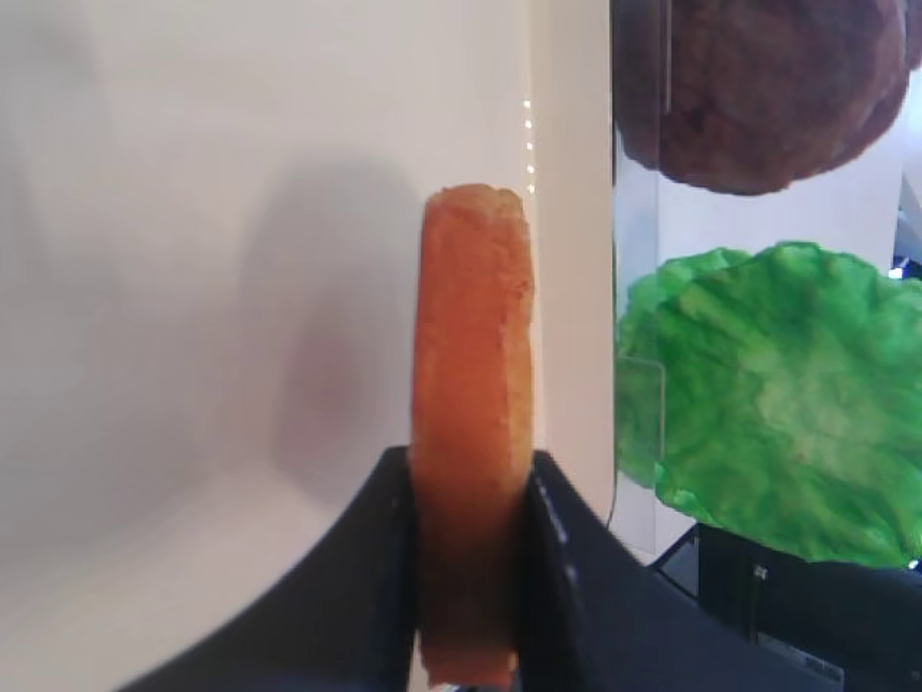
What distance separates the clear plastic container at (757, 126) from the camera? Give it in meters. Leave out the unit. 0.209
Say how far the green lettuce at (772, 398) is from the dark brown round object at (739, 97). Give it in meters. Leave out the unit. 0.110
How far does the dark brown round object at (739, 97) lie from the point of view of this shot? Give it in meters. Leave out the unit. 0.210
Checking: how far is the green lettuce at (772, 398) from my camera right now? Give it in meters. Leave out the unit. 0.257
